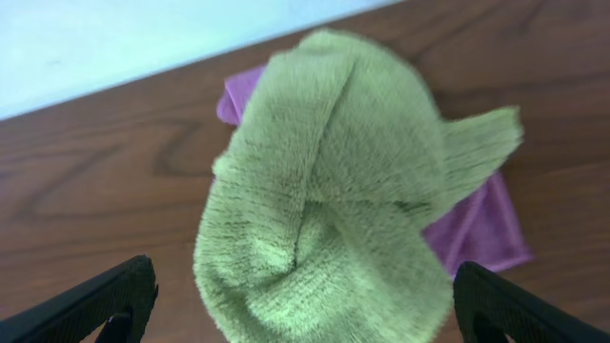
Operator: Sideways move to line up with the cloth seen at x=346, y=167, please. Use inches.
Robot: With respect to the gripper tips, the lateral displacement of the cloth seen at x=346, y=167 is 0.9 inches right.
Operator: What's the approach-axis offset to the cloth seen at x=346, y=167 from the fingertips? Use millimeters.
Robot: The gripper's remaining advance to be level with the cloth seen at x=346, y=167 is 70 millimeters.
